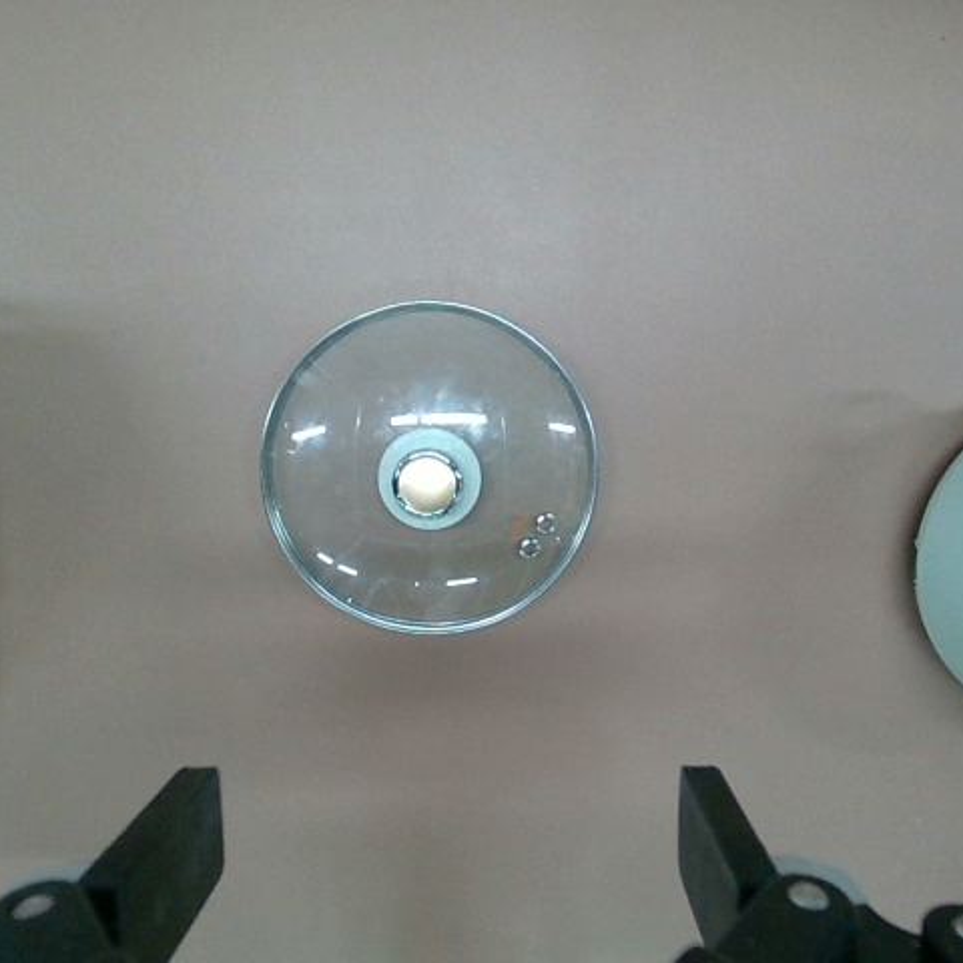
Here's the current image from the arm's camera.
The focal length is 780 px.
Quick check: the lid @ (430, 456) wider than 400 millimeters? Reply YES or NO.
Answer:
NO.
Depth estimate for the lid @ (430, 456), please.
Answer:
52.0 centimeters.
